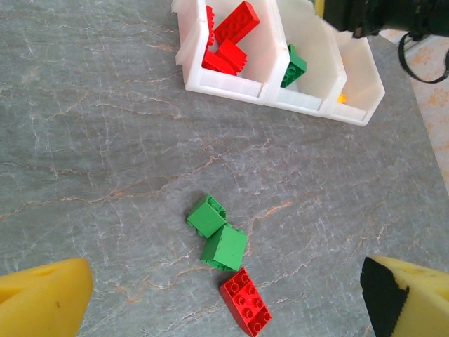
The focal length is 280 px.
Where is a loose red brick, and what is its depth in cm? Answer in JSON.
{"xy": [247, 303], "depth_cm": 29.1}
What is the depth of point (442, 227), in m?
0.60
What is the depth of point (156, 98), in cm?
33.6
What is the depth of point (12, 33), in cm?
27.5
